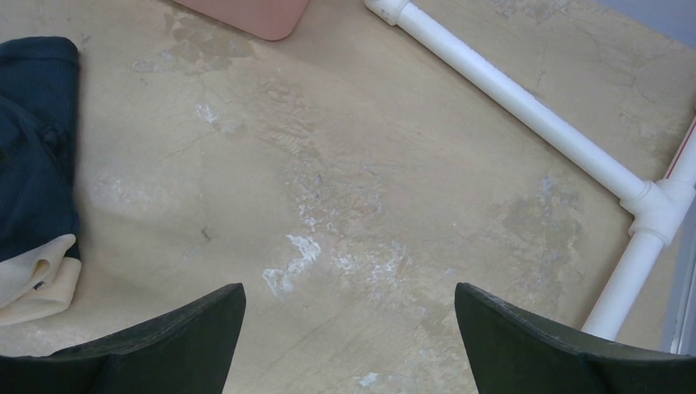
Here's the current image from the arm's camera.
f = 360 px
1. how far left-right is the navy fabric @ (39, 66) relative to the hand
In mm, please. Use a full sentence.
Relative to the jaws, the side-to-side position of the navy fabric @ (39, 66) is 278mm left.
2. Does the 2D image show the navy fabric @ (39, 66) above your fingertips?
Yes.
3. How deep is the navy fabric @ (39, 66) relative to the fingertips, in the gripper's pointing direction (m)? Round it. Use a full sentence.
Counting only the direction the gripper points, the navy fabric @ (39, 66) is ahead of the jaw tips by 0.24m.
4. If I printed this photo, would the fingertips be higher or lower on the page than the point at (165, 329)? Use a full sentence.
The fingertips are higher in the photo.
